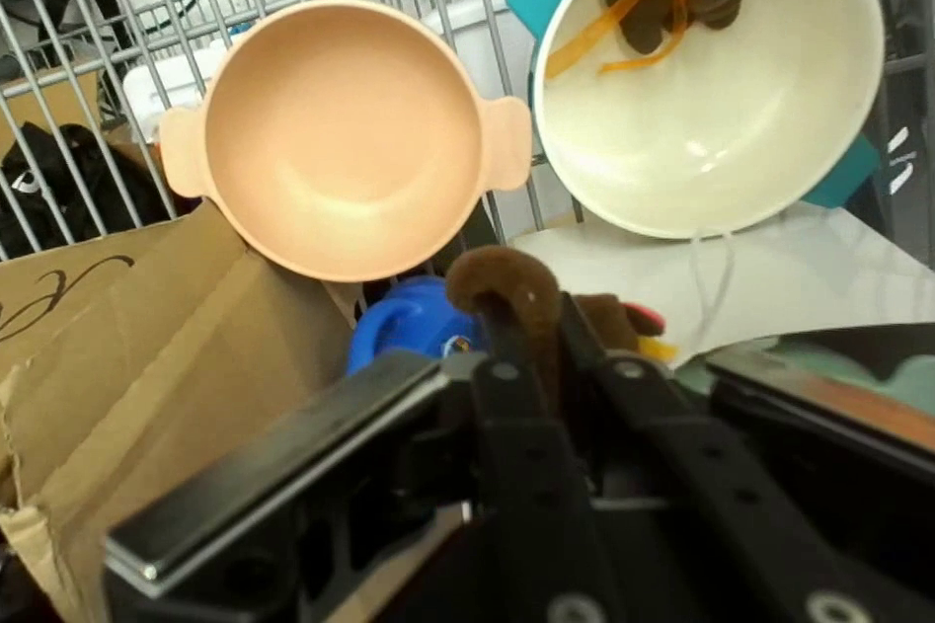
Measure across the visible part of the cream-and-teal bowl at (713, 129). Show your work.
Physical size: about 12.5 cm
Edges: (531, 109), (883, 33)
Size in pixels = sqrt((883 - 531)^2 + (109 - 33)^2) = 360 px
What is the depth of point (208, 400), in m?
0.256
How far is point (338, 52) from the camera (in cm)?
30.8
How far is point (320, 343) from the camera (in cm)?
33.9
